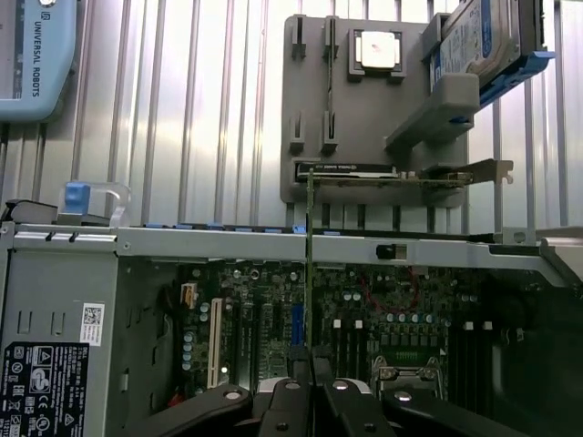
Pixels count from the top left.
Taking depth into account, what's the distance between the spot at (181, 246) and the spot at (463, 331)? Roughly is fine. 31 centimeters
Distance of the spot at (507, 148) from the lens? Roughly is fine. 42 centimeters
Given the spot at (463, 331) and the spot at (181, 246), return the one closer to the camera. the spot at (181, 246)
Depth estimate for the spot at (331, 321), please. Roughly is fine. 37 centimeters
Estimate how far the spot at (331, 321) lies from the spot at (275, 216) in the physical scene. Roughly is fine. 13 centimeters
